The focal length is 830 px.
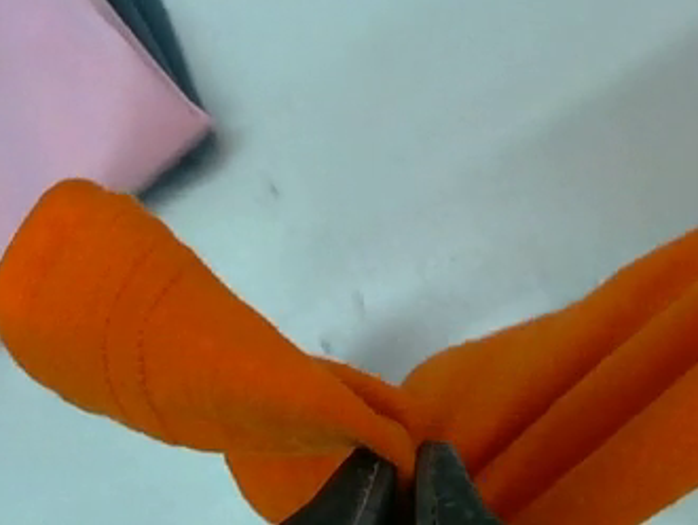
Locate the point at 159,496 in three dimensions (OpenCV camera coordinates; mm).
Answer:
(-99, 123, 435)

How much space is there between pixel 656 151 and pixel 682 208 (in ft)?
0.105

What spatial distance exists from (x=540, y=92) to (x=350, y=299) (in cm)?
14.5

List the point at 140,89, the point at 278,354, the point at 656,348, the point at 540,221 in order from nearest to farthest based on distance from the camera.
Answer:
1. the point at 278,354
2. the point at 656,348
3. the point at 140,89
4. the point at 540,221

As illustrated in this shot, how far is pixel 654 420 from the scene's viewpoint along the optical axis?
163 millimetres

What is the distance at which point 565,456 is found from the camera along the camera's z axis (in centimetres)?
16.3

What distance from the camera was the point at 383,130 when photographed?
1.441 feet

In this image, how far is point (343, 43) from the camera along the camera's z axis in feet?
1.469

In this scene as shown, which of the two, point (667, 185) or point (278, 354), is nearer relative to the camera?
point (278, 354)

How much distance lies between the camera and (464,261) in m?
0.425

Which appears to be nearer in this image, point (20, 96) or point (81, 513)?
point (20, 96)

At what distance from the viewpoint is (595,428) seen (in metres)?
0.166

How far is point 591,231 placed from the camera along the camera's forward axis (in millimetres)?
416

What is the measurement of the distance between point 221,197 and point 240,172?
17 millimetres

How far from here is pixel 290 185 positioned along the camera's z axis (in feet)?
1.455

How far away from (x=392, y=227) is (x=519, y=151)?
0.076 metres

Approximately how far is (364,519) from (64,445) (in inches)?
14.99

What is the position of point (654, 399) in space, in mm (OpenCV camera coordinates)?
(65, 29, 169)

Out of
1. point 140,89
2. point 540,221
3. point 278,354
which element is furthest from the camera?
point 540,221

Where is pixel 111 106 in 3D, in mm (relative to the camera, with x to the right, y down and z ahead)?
(-106, -69, 396)

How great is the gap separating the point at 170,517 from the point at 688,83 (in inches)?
13.76

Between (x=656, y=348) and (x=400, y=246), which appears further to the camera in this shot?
(x=400, y=246)

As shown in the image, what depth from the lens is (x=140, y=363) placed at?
14.5 cm
